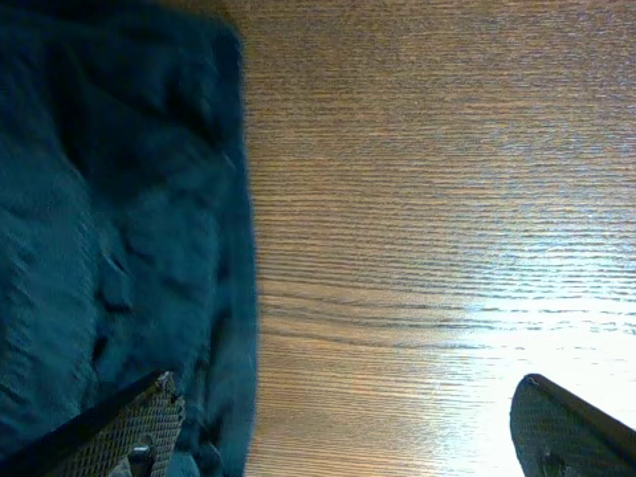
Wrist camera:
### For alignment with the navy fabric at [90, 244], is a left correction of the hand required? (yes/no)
yes

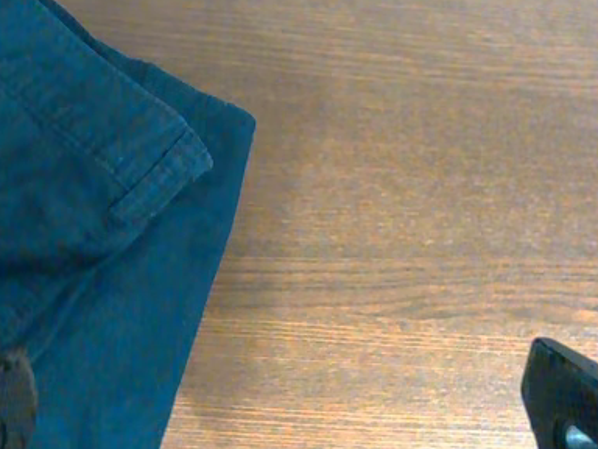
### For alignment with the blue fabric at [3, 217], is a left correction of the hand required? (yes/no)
yes

